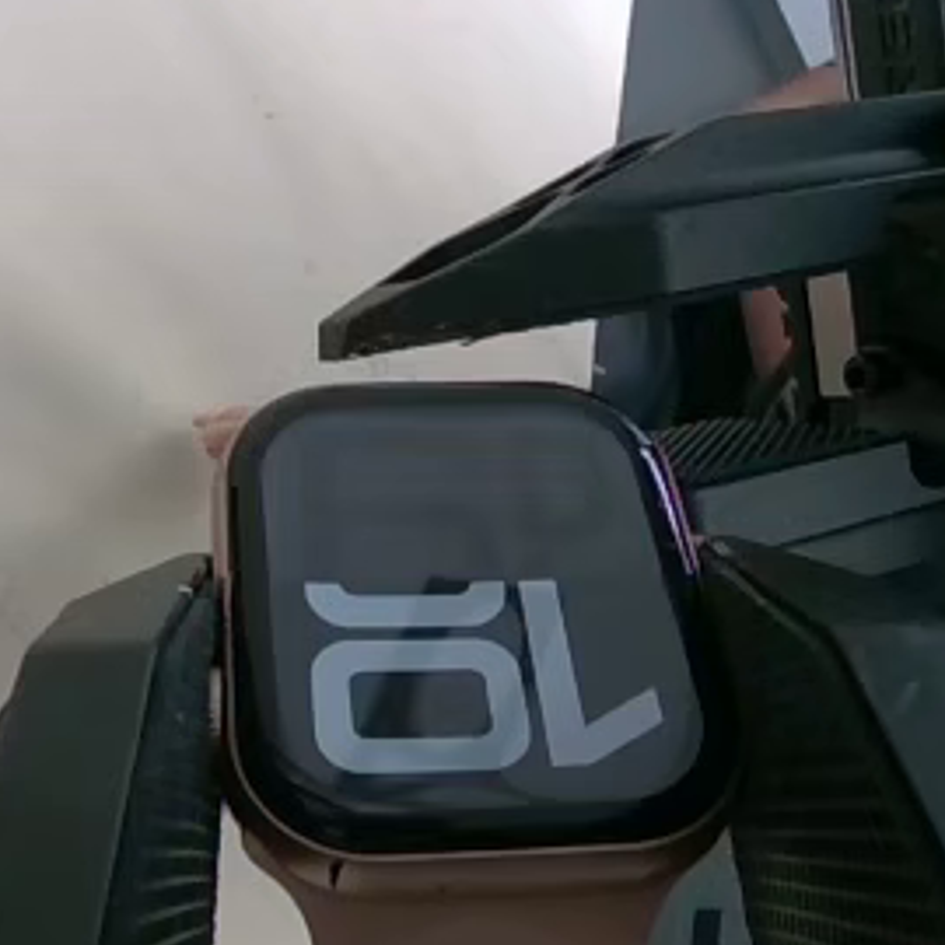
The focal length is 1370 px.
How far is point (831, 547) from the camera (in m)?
0.143
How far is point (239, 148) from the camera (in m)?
0.240
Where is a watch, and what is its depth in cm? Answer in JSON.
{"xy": [474, 736], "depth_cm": 8.6}
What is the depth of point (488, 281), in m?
0.121
